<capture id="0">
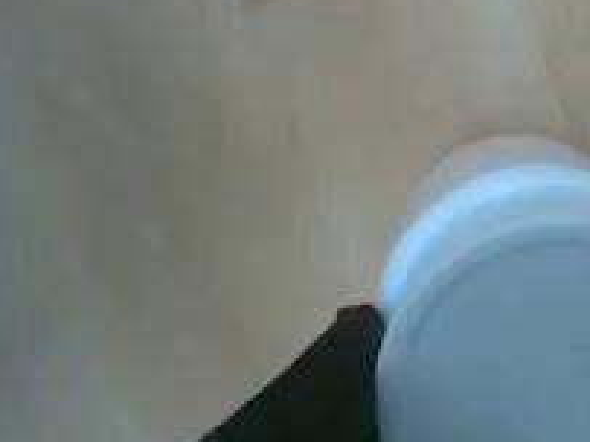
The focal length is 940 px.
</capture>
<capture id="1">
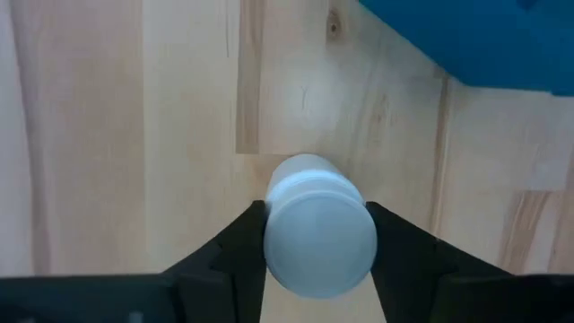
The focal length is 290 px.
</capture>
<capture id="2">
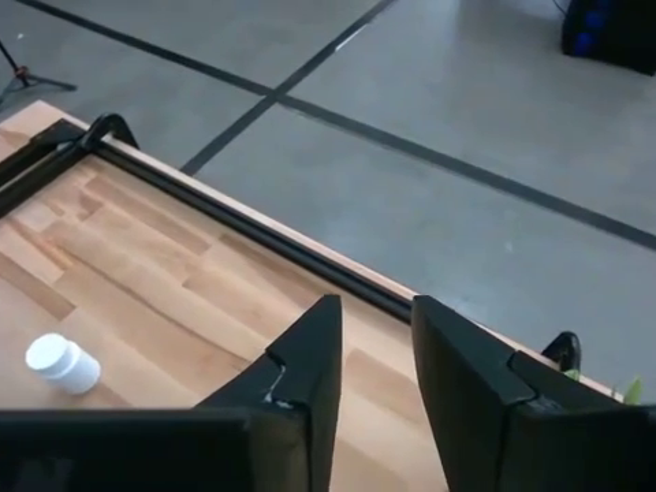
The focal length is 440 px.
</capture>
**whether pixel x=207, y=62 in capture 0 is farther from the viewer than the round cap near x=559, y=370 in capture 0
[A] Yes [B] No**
A

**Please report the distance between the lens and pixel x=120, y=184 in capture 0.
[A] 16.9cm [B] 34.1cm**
A

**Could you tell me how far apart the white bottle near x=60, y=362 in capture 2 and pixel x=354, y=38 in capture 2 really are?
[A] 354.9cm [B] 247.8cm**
B

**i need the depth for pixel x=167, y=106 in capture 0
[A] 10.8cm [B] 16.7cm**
B

